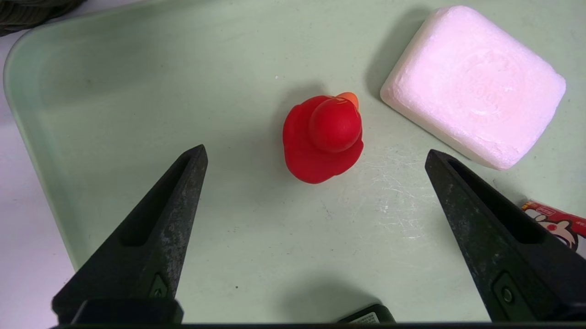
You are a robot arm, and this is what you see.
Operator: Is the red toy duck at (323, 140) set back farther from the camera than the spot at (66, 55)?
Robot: Nope
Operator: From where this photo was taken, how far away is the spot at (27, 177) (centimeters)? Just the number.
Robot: 18
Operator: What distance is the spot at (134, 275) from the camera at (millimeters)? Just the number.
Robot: 66
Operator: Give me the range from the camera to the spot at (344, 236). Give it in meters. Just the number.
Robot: 0.19
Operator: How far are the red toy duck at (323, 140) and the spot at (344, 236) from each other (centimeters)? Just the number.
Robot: 8
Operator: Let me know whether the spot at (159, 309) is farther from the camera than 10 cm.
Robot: Nope
